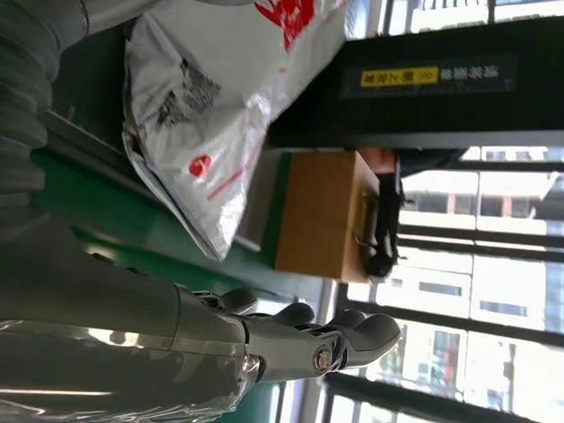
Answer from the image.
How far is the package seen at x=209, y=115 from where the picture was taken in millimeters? 304 millimetres
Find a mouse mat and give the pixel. no mouse mat in this image
